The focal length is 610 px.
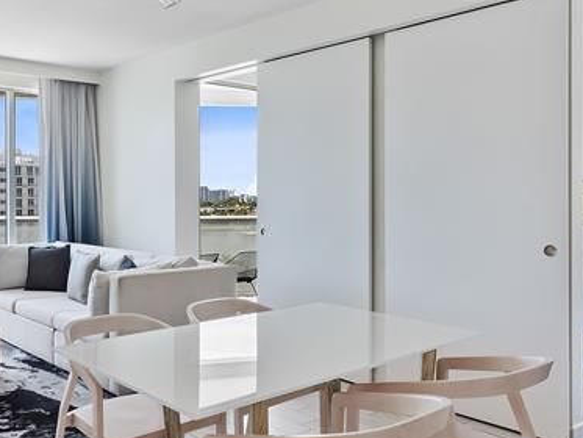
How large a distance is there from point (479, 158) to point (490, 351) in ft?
3.42

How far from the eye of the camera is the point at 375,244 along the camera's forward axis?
13.5ft

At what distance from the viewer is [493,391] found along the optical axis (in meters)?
1.90

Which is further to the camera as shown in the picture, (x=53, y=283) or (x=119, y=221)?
(x=119, y=221)

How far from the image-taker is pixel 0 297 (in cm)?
474

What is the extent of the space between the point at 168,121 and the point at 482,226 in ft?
9.52

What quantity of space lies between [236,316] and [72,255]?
2887 millimetres

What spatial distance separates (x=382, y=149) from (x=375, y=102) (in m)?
0.30

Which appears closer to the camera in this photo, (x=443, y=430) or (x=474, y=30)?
(x=443, y=430)

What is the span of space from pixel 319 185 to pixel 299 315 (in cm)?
169

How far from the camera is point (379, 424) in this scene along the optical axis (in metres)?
3.60

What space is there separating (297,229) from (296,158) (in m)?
0.50

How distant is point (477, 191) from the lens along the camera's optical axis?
3.61 metres

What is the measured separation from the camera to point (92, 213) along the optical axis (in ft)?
19.8

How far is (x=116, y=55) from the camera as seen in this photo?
17.8 feet

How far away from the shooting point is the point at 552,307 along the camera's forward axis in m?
3.38

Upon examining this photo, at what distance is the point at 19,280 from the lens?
16.8ft

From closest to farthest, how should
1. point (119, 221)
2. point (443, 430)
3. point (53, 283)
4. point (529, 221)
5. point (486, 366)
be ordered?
1. point (443, 430)
2. point (486, 366)
3. point (529, 221)
4. point (53, 283)
5. point (119, 221)

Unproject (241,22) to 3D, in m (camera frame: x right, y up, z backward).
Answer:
(-0.39, 1.49, -4.61)

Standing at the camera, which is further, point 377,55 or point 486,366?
point 377,55

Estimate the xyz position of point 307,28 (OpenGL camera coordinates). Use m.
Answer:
(0.09, 1.31, -4.29)

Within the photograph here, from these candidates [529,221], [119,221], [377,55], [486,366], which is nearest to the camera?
[486,366]

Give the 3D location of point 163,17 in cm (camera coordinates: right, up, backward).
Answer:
(-94, 147, -435)
